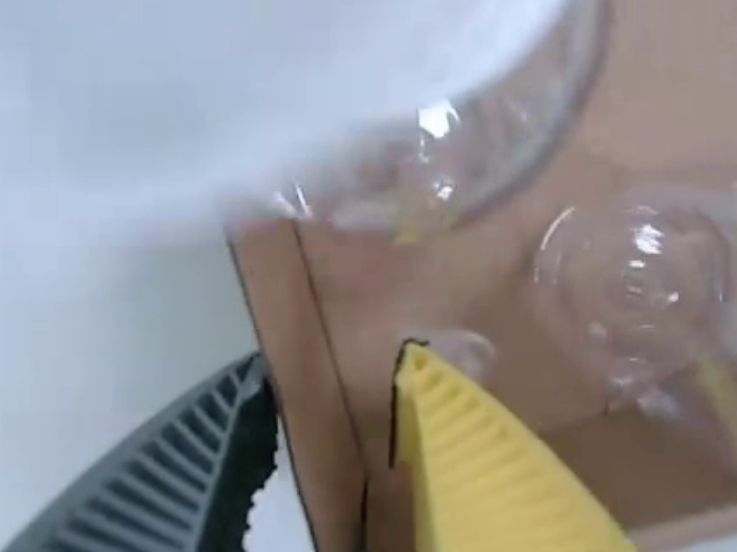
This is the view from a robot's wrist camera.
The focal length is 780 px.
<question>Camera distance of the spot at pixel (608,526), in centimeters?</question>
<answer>Maybe 9.2 centimeters.</answer>
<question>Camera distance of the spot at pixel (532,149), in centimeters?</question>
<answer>Maybe 15.6 centimeters.</answer>
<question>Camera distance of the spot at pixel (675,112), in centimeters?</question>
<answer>Maybe 16.1 centimeters.</answer>
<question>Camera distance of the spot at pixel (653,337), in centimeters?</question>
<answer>Maybe 14.9 centimeters.</answer>
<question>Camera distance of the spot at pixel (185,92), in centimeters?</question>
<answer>Maybe 16.4 centimeters.</answer>
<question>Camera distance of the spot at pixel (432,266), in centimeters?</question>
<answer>Maybe 15.4 centimeters.</answer>
